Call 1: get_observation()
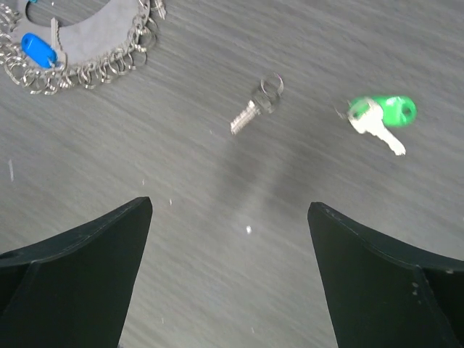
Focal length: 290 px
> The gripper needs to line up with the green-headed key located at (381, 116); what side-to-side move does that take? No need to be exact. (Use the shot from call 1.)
12 cm right
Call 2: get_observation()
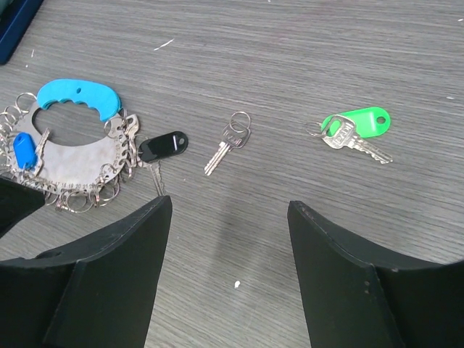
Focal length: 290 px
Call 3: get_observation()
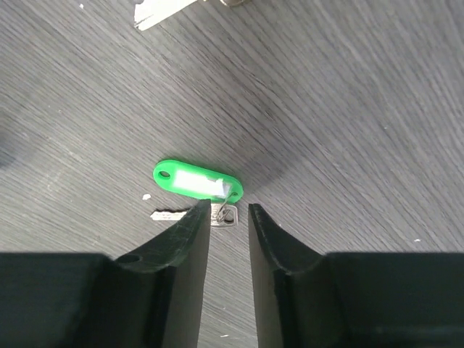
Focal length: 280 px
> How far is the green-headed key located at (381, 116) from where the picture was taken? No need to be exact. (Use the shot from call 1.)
Approx. 22 cm
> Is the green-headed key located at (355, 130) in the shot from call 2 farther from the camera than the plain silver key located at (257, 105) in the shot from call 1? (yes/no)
No
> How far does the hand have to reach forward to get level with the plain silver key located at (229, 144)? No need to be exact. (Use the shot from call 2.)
Approx. 9 cm
